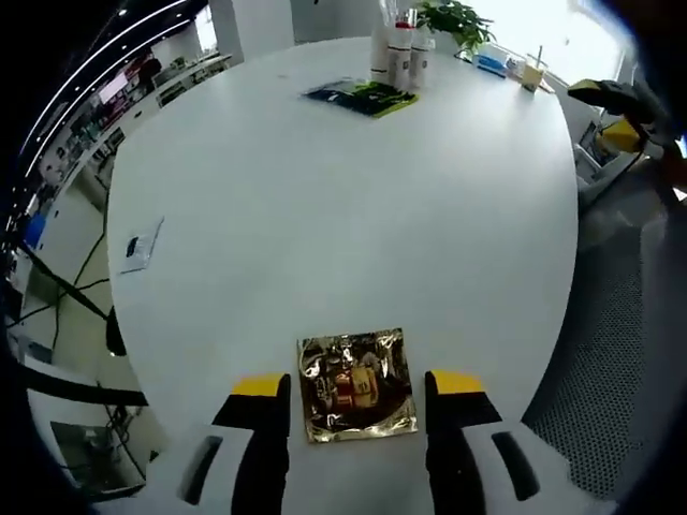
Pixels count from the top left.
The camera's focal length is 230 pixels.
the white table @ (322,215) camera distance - 15.6 centimeters
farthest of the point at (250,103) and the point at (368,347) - the point at (250,103)
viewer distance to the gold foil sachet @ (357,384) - 10.8 centimeters
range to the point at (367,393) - 10.6 centimeters
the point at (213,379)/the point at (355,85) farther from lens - the point at (355,85)
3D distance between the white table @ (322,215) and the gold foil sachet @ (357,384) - 11.2 centimeters
